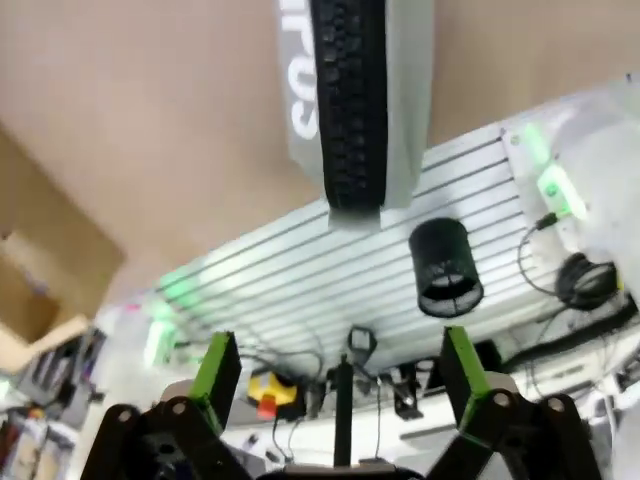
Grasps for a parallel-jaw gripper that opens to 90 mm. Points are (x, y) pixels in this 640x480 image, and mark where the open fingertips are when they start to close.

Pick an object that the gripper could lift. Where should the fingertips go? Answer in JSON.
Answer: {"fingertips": [[411, 285], [481, 269]]}

